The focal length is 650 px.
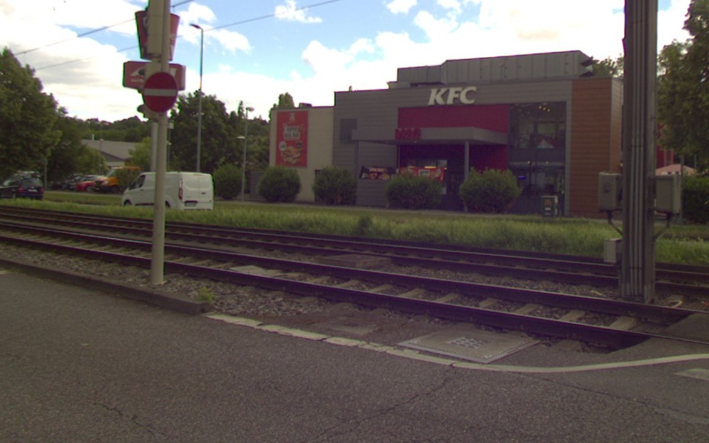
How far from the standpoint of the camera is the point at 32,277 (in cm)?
957

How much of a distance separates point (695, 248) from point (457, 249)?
4.49 meters

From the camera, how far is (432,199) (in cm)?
3479

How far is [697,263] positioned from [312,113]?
126 ft

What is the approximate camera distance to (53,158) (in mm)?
66011

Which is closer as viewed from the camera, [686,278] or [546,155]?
[686,278]

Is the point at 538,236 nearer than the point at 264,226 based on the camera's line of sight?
Yes

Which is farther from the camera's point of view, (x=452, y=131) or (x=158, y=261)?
(x=452, y=131)

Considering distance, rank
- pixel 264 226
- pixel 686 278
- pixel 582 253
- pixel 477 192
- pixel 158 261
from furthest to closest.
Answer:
pixel 477 192 > pixel 264 226 > pixel 582 253 > pixel 158 261 > pixel 686 278

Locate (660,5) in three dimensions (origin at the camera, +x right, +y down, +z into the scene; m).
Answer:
(4.01, -2.74, 7.97)

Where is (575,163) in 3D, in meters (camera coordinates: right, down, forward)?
(12.73, -3.18, 36.17)

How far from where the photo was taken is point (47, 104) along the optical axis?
194 ft

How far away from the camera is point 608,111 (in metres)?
35.0

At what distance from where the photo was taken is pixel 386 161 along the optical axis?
43573mm

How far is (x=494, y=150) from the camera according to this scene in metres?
39.1

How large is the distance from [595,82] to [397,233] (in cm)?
2478

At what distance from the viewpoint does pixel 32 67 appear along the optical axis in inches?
2319

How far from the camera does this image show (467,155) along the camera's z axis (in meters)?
34.5

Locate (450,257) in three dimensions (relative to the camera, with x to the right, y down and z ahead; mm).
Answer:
(1731, 616, 11525)

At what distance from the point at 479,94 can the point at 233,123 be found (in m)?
26.5

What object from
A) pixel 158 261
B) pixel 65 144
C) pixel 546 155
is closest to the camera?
pixel 158 261

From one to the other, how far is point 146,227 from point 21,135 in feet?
146

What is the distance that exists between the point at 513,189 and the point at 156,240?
19846mm
